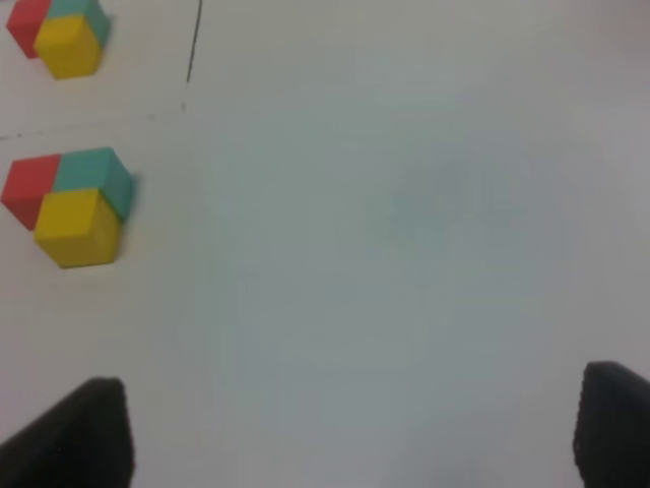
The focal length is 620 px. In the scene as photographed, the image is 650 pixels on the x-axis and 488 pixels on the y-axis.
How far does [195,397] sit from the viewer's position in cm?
38.4

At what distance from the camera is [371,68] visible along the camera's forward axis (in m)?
0.542

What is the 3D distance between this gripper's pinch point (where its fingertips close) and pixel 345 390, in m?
0.258

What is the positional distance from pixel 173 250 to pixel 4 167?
0.197m

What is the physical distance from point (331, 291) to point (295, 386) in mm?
70

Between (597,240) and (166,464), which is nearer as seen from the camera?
(166,464)

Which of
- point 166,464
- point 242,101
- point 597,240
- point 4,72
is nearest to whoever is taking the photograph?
point 166,464

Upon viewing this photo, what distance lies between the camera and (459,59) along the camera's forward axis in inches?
20.94

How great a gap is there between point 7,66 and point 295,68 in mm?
299

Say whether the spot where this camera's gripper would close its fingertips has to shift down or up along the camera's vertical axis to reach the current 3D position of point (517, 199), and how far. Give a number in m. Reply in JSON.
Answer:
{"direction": "up", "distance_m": 0.061}

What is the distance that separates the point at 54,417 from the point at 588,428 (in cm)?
9.3

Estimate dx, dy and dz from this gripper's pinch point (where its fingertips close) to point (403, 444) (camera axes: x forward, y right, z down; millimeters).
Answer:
(228, 40, 82)

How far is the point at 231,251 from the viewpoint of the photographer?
44.7cm

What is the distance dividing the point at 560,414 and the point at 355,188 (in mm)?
210

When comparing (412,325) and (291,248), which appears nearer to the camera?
(412,325)

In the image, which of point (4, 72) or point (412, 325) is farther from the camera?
point (4, 72)

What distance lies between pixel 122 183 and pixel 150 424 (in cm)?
19.2

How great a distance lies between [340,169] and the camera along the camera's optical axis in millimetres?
478

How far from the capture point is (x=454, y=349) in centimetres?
37.7

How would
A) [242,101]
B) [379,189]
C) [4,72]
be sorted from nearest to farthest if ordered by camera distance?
[379,189] < [242,101] < [4,72]

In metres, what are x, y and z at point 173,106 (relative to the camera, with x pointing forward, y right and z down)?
(0.552, -0.137, -0.123)

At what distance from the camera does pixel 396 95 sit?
0.518m

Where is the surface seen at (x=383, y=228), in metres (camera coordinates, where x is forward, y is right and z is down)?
(0.439, 0.040, -0.012)

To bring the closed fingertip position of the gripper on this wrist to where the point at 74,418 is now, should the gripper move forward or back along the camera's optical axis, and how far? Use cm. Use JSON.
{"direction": "back", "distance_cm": 2.1}

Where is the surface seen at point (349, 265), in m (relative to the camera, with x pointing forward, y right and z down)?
(0.424, 0.016, 0.014)

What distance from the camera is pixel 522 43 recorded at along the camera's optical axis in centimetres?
53.1

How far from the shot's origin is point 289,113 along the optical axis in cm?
52.4
